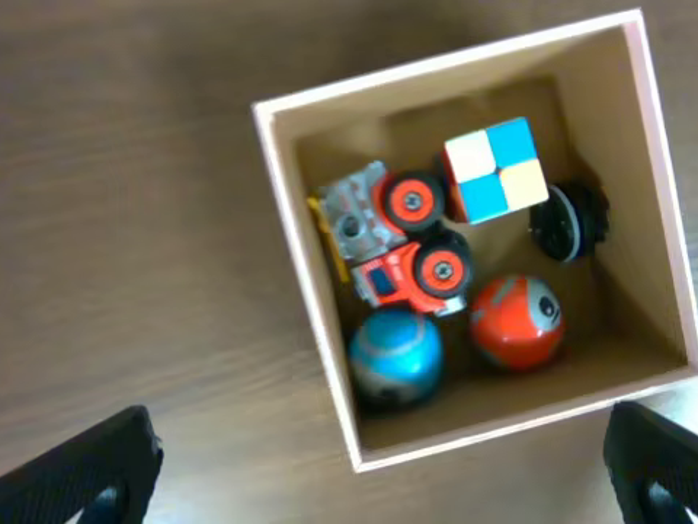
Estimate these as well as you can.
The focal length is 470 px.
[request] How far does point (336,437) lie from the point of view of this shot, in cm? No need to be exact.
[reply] 34cm
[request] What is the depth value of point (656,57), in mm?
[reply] 310mm
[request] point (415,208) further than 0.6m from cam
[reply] no
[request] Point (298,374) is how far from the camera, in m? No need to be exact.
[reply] 0.34m
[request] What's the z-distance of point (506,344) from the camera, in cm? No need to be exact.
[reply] 28cm
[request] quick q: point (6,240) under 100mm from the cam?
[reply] no
